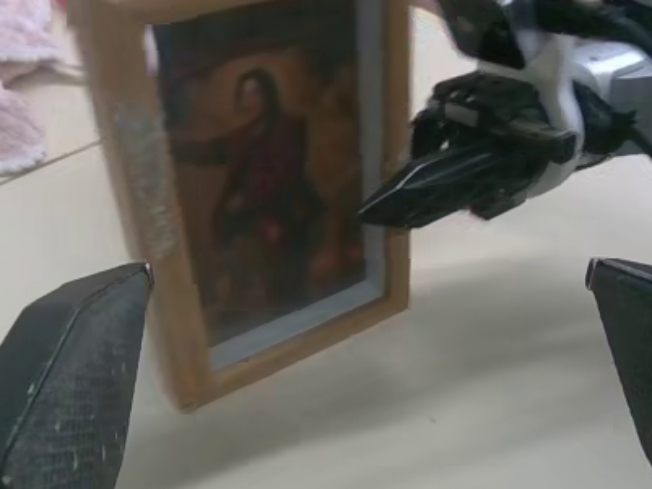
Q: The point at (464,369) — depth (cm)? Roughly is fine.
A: 32 cm
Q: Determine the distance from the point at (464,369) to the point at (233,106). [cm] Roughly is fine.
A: 18 cm
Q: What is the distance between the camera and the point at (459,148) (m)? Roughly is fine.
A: 0.26 m
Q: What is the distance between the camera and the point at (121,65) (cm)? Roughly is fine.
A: 19 cm
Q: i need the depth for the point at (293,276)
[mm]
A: 272 mm
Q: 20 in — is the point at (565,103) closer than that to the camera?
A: yes
